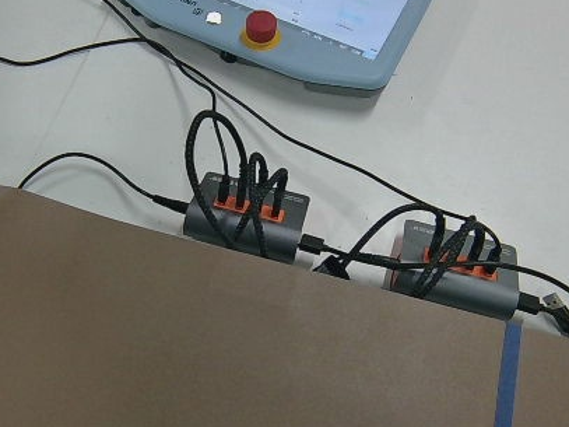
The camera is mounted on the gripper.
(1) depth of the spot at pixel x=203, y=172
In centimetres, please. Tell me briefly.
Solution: About 57.7 cm from the camera.
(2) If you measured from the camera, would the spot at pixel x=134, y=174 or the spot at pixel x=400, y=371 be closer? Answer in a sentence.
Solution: The spot at pixel x=400, y=371 is nearer.
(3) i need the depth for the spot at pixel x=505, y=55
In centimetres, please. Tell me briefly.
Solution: 68.4 cm.
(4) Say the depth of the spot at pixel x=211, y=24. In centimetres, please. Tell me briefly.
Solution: Roughly 62.3 cm.
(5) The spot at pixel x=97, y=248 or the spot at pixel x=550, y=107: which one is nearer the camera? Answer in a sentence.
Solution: The spot at pixel x=97, y=248 is closer to the camera.
